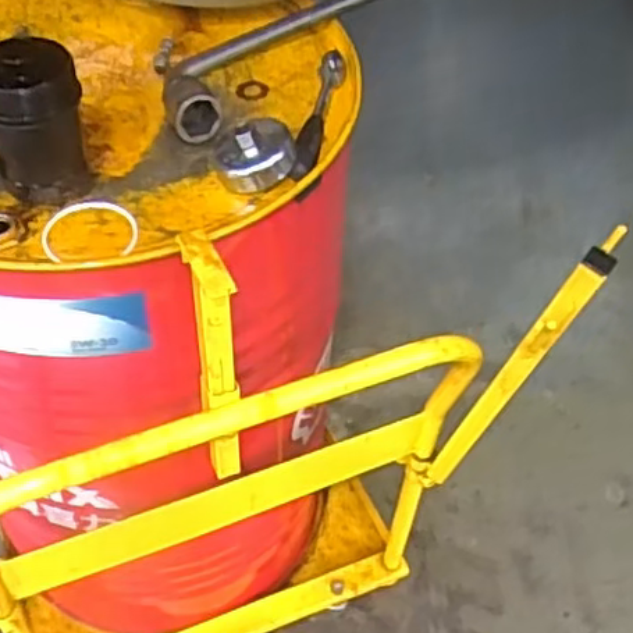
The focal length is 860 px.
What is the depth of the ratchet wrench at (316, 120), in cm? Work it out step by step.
Opposite edges: (337, 50), (297, 180)
Actual size parallel to the image plane: about 13.5 cm
Apparent size = sqrt((337 - 297)^2 + (180 - 50)^2) = 136 px
Depth = focal length * actual size / apparent size = 860 * 13.5 / 136 = 85.4 cm
